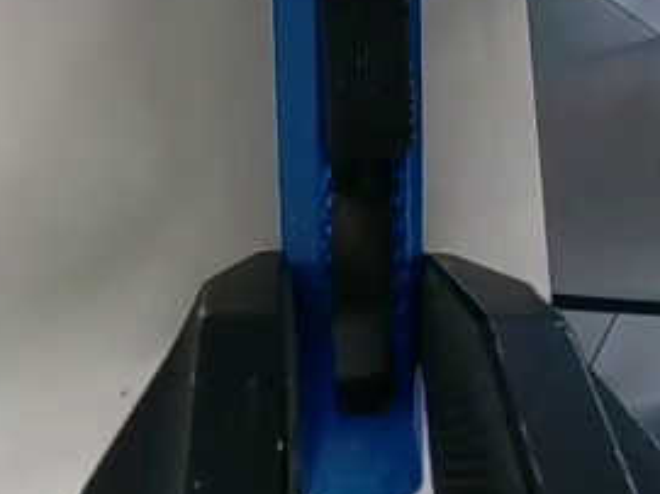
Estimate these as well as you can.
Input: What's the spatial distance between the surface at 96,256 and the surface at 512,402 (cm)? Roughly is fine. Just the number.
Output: 5
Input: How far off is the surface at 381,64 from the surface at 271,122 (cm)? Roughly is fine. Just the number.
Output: 2
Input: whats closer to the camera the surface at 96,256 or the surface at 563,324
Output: surface at 563,324
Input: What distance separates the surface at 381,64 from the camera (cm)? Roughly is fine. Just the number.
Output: 9
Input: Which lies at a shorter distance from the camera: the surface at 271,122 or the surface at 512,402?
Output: surface at 512,402
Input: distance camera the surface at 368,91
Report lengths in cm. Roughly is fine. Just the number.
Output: 9
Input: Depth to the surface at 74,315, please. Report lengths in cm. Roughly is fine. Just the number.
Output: 10
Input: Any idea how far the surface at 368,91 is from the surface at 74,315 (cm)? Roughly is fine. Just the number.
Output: 4
